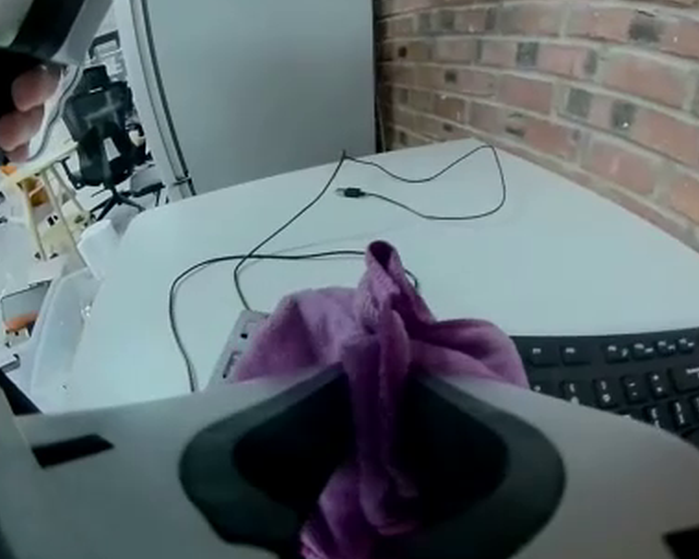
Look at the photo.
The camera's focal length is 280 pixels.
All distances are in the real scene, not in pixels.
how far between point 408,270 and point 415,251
Approximately 1.1 inches.
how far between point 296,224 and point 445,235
Approximately 6.2 inches.
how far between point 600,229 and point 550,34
Approximately 11.6 inches.
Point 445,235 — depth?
Approximately 10.2 inches.
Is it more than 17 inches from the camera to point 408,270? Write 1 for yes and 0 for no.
0
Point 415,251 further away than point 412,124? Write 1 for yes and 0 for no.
0
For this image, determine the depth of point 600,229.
Approximately 9.4 inches.
